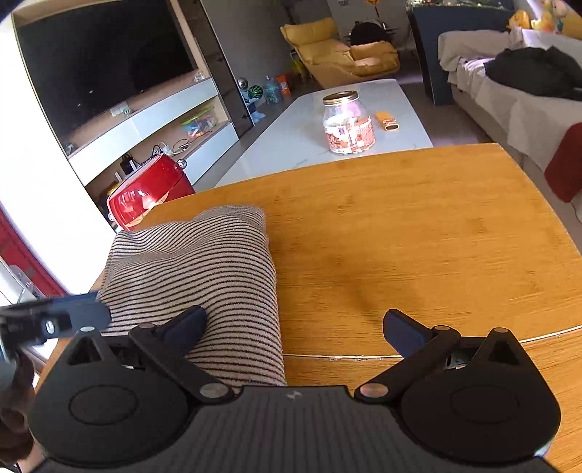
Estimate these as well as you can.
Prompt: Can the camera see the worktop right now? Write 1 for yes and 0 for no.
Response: 1

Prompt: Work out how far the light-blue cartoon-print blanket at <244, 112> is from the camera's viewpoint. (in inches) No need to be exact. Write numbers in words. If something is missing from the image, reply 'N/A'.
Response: N/A

